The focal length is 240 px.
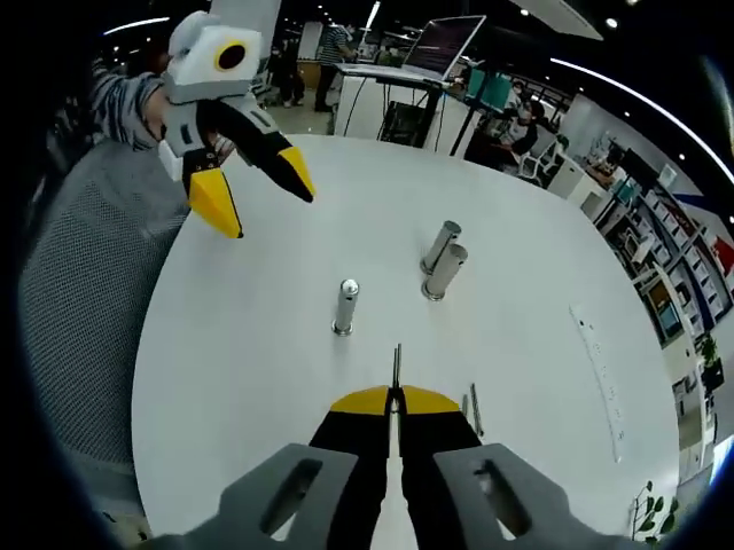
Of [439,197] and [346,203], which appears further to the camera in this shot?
[439,197]

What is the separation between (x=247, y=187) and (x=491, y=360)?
391mm

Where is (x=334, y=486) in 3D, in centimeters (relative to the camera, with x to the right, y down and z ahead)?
(-1.1, 4.9, 4.1)

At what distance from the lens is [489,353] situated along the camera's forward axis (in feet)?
0.754

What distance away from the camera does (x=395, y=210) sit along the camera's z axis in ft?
1.109

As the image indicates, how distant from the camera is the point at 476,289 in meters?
0.281

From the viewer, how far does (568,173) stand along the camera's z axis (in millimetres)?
2232

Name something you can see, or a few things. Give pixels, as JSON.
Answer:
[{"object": "cotter pin", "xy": [396, 364]}]

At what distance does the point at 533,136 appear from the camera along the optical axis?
5.410 feet

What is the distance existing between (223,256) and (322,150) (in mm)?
302

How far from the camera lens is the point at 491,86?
1144 mm

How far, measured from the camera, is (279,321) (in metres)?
0.199

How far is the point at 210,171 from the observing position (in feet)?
0.354

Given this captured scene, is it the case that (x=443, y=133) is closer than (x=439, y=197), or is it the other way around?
(x=439, y=197)

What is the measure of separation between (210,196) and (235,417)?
0.156 meters

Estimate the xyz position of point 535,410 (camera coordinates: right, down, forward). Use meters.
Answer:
(0.164, 0.141, 0.196)

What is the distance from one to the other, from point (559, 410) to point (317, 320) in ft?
0.958

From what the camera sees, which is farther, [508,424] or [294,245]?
[294,245]
